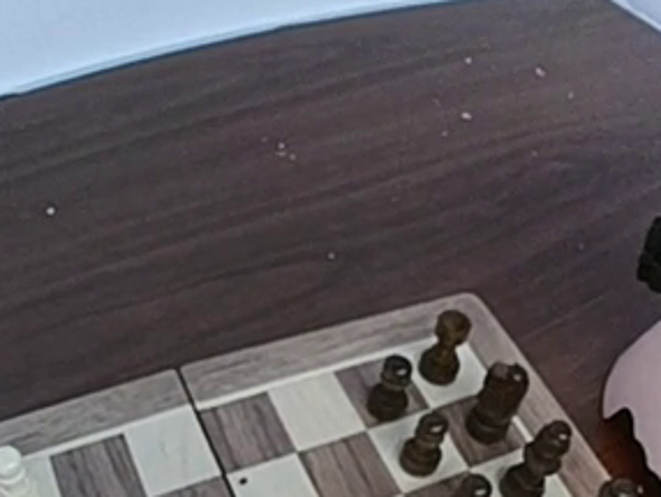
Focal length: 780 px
delta depth the spot at pixel [562, 331] vs the spot at pixel [262, 366]? Tell me briefly.

7.2 cm.

What depth would a depth sensor at the camera report for the spot at pixel [655, 313]? Answer in a sentence.

The depth is 40.4 cm.

Where along the depth axis is the spot at pixel [659, 248], counting from the camera? Tell me briefly.

Around 28.8 cm.

Check whether the spot at pixel [345, 162] lies at a greater depth than the spot at pixel [604, 301]. Write 1 for yes and 0 for no.

1

What's the range from the camera to the spot at pixel [620, 313]? Tell me briefly.

Estimated at 39.9 cm.

From the spot at pixel [604, 301], how far is the spot at pixel [655, 313]? Tell me briefly.

About 3.1 cm apart.

